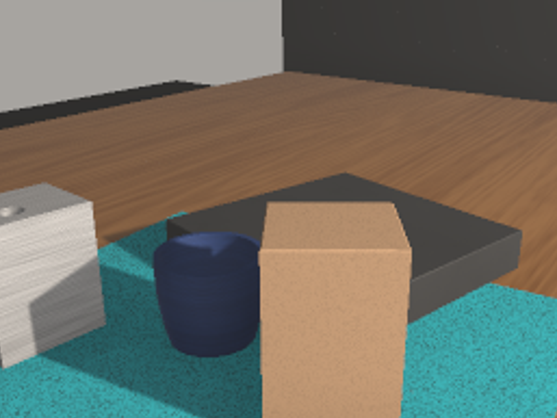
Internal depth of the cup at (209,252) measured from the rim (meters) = 0.049 m
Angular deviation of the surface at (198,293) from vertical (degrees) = 1 deg
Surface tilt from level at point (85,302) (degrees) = 90 deg
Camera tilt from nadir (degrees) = 70 deg
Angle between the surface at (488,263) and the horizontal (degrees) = 90 deg
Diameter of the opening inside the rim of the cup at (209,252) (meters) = 0.055 m
